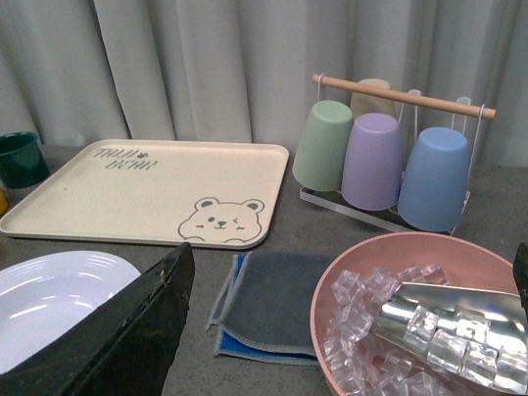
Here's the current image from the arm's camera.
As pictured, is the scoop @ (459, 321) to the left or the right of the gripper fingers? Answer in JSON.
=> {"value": "right"}
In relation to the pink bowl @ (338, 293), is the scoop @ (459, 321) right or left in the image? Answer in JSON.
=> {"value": "right"}
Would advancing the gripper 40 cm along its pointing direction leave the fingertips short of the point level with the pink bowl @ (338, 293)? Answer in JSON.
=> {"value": false}
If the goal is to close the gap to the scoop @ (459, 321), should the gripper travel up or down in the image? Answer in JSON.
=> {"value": "down"}
